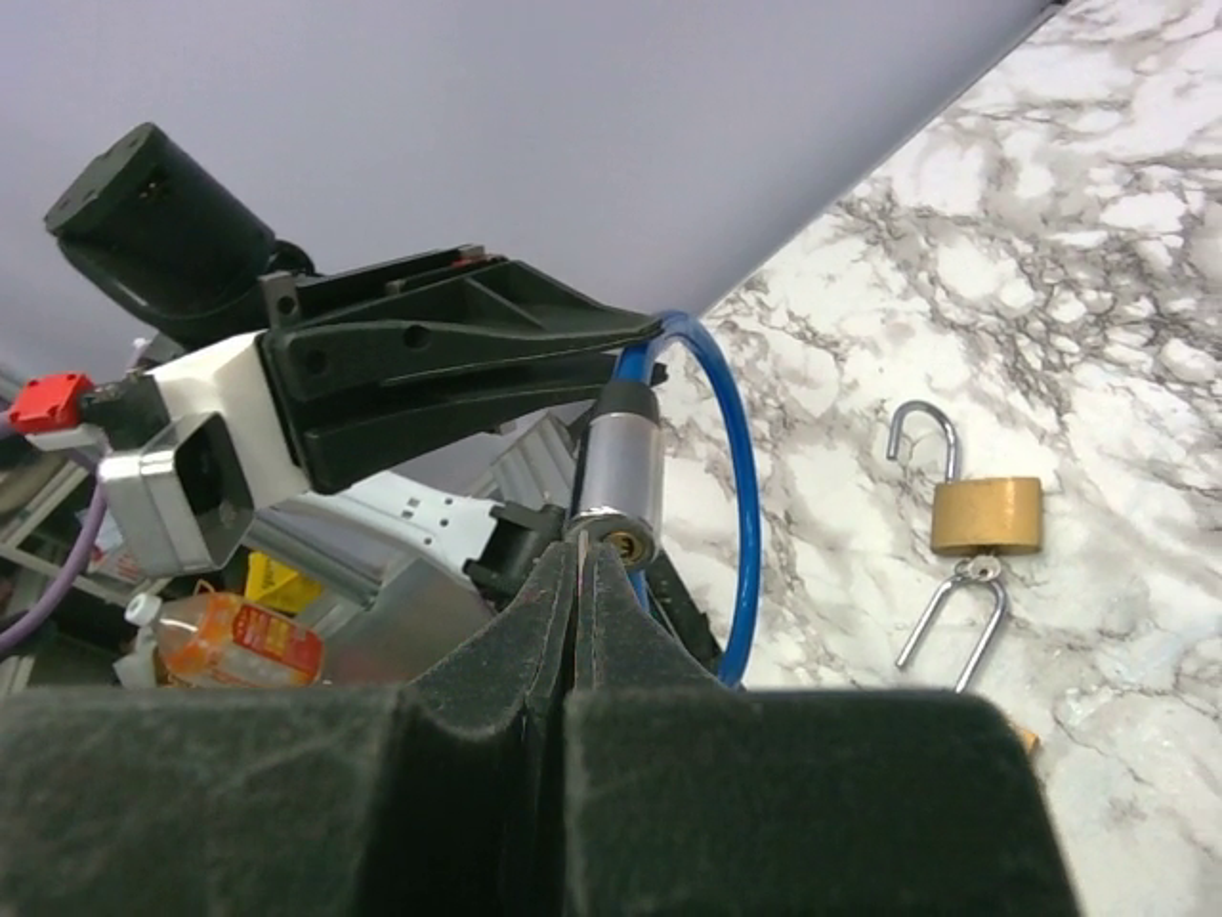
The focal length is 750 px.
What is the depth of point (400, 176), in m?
0.665
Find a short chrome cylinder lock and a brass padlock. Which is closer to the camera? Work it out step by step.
Short chrome cylinder lock: pixel (617, 495), depth ≈ 18.4 cm
Brass padlock: pixel (990, 514), depth ≈ 48.5 cm
Depths: 18.4 < 48.5
Closer to the camera: short chrome cylinder lock
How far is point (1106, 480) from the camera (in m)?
0.472
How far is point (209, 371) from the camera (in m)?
0.240
